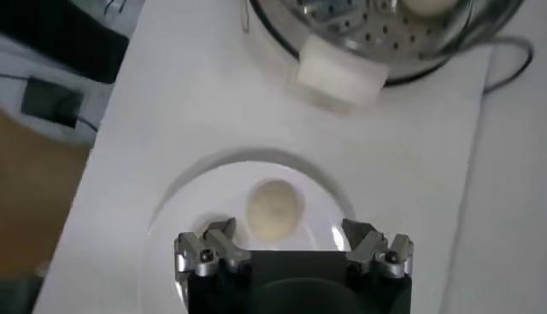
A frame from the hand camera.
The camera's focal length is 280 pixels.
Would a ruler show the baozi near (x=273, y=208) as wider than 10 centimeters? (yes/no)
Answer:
no
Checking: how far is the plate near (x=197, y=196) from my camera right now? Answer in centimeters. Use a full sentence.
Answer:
The range from the camera to the plate near (x=197, y=196) is 38.3 centimeters.
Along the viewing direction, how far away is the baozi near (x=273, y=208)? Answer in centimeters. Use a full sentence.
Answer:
In camera coordinates, the baozi near (x=273, y=208) has a depth of 39.8 centimeters.
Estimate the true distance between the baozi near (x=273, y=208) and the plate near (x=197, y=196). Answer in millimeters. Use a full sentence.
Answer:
The distance of the baozi near (x=273, y=208) from the plate near (x=197, y=196) is about 108 millimeters.
